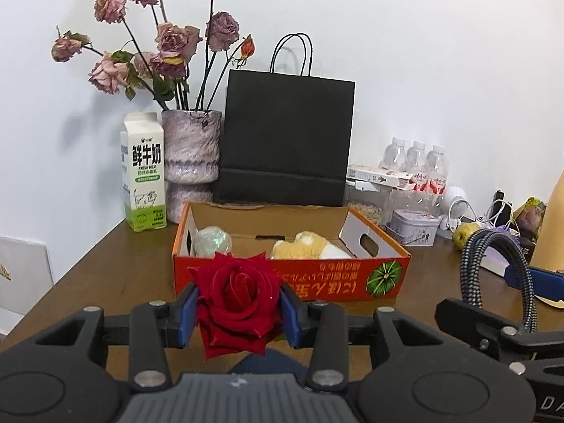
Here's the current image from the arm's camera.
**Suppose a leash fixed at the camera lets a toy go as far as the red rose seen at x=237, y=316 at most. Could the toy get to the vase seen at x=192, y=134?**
no

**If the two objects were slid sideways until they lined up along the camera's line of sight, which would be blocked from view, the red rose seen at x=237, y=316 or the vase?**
the vase

